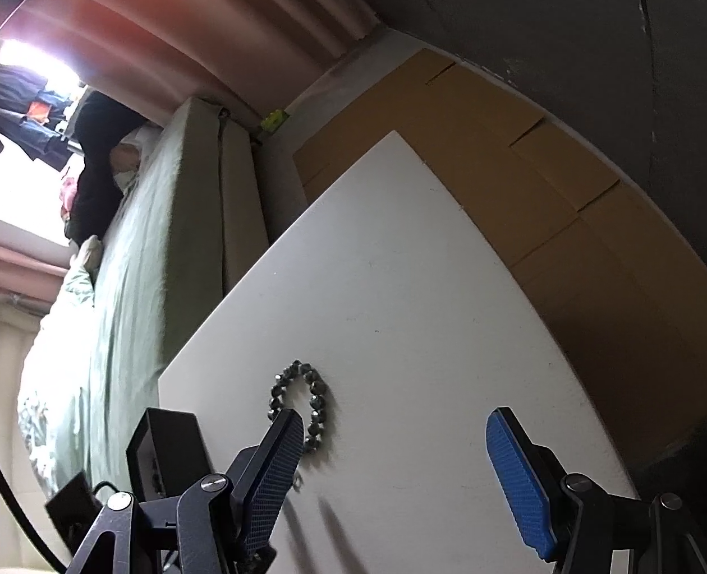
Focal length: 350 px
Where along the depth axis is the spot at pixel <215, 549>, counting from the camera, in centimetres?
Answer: Around 5.0 centimeters
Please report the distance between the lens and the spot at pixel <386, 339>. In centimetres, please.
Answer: Around 20.8 centimeters
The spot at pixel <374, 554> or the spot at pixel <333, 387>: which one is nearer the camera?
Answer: The spot at pixel <374, 554>
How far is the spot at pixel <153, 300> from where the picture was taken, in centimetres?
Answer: Around 55.7 centimeters
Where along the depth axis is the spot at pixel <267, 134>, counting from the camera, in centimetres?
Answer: Around 154.0 centimeters
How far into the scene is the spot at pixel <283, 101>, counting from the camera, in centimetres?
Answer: Around 147.4 centimeters
